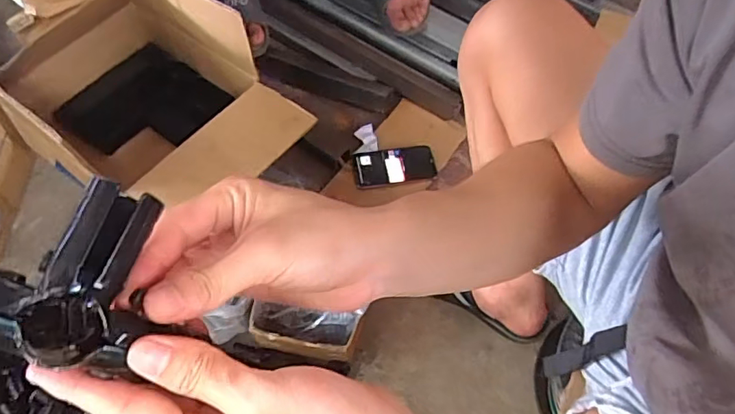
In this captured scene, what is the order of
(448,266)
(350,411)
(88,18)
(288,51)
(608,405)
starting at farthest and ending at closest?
(288,51) → (88,18) → (608,405) → (448,266) → (350,411)

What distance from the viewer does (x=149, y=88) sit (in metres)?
0.958

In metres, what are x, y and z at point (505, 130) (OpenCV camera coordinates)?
(0.149, -0.082, 0.563)

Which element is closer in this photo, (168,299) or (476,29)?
(168,299)

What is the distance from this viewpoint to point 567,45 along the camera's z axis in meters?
0.515

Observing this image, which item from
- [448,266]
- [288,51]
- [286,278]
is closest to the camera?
[286,278]

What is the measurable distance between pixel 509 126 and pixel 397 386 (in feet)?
1.337

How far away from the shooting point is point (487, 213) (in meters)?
0.354

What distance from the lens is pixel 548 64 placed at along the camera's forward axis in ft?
1.693

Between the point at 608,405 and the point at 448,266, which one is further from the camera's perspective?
the point at 608,405

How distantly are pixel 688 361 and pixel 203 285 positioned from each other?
33.6cm

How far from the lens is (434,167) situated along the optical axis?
93.1cm

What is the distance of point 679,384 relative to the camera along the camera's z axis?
1.141 feet

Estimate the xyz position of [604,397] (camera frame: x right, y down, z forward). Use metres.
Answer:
(0.234, 0.188, 0.515)

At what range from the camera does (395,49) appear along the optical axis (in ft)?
3.373

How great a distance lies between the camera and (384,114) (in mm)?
974

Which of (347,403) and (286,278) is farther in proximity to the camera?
(286,278)

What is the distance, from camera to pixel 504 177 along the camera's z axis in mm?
387

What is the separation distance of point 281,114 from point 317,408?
634mm

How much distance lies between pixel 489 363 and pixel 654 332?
39.1 cm

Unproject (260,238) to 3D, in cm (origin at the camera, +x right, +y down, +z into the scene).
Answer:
(-5.2, 1.6, 25.4)

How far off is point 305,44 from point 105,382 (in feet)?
3.002
